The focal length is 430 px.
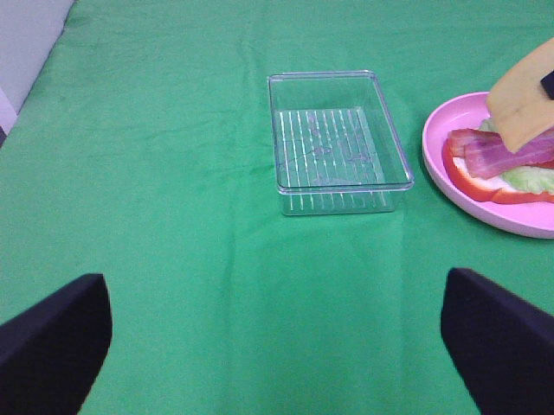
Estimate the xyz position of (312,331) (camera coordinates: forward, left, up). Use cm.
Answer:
(36.4, -3.2, -12.2)

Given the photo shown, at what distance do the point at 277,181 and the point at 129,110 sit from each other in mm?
253

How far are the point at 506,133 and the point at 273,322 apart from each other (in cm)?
27.3

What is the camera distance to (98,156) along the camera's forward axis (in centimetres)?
49.6

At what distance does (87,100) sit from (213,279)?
321 millimetres

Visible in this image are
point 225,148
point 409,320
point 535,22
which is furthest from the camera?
point 535,22

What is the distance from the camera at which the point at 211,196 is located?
459mm

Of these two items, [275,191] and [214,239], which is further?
[275,191]

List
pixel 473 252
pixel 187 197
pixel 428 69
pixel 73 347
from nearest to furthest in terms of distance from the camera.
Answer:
1. pixel 73 347
2. pixel 473 252
3. pixel 187 197
4. pixel 428 69

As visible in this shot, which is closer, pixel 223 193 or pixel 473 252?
pixel 473 252

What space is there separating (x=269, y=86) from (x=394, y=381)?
1.133ft

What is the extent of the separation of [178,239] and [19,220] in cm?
16.4

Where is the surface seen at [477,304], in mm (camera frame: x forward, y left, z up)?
(103, -48, -28)

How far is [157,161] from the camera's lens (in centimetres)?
49.2

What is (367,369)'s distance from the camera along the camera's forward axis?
0.34 meters

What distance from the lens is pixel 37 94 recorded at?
1.865 ft

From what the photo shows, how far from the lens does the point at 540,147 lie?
46.0cm

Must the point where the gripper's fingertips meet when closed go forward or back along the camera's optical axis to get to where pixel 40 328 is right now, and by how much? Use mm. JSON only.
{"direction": "back", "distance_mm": 33}

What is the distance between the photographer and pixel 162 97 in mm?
570

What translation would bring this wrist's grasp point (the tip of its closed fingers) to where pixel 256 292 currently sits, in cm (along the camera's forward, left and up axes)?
(26.6, 1.7, -6.3)

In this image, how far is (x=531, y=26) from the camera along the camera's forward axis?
70.5 centimetres

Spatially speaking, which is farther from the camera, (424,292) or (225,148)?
(225,148)

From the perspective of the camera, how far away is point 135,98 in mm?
568

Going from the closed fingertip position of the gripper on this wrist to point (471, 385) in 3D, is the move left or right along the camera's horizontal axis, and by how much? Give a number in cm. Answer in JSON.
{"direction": "right", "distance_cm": 4.9}

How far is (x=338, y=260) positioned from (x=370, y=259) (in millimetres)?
31

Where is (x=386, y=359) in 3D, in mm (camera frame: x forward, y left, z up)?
(350, -91, -139)

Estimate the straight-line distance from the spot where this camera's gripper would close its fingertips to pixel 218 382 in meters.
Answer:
0.25
